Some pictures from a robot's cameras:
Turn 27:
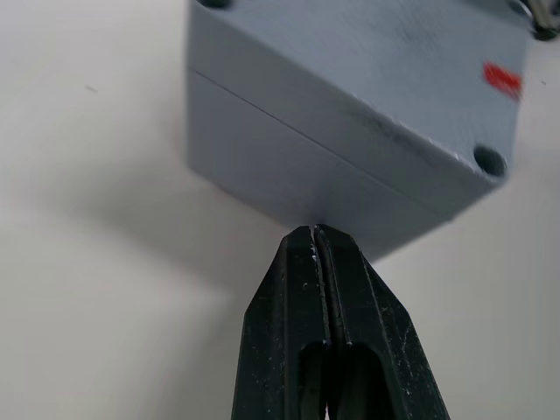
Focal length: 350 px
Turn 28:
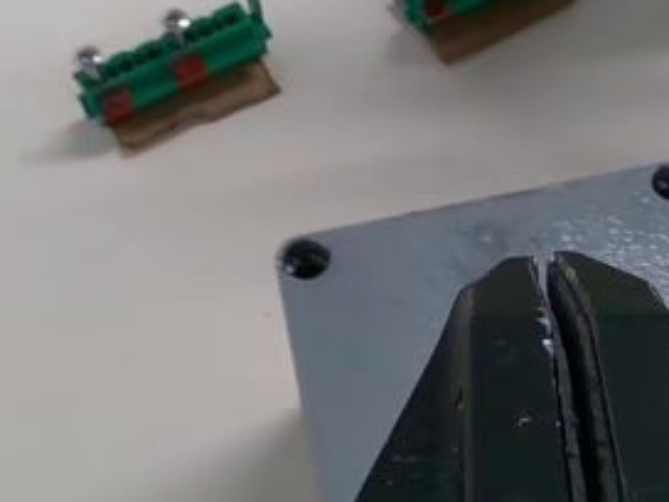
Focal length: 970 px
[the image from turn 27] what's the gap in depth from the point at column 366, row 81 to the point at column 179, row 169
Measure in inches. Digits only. 1.8
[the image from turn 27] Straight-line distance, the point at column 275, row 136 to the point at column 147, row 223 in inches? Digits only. 2.0
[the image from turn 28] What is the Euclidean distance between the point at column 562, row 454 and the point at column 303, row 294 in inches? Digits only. 3.5
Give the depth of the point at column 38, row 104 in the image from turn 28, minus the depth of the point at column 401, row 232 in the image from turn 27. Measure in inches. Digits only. 6.7
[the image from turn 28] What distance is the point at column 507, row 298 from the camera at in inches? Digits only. 3.1
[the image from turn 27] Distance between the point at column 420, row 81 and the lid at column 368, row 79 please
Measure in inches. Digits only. 0.5
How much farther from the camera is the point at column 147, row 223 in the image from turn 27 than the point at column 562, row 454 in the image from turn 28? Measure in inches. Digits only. 1.6
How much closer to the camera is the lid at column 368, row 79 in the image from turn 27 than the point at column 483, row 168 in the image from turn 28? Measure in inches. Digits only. 6.5
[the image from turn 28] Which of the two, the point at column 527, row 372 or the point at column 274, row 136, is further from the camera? point at column 274, row 136
